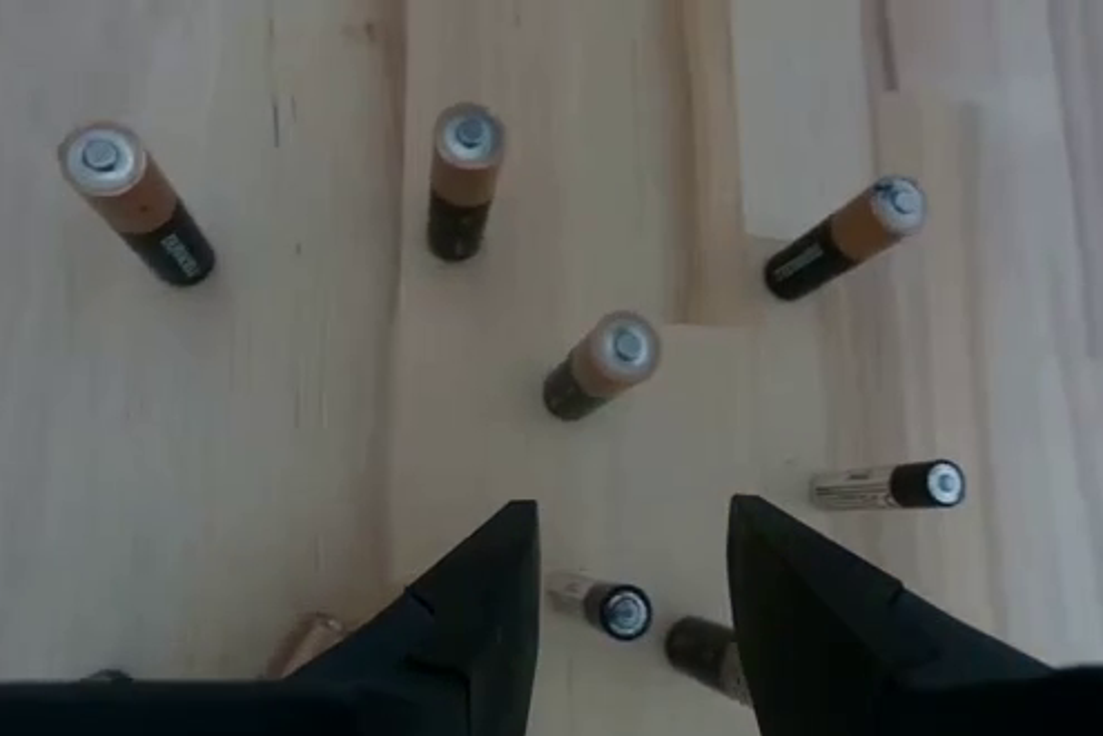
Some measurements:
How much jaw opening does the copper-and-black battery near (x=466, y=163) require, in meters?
0.013 meters

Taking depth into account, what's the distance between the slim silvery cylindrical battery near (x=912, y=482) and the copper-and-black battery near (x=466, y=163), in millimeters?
113 millimeters

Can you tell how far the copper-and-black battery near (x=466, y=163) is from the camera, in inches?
5.3 inches

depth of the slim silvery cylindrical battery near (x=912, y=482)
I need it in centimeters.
15.5 centimeters

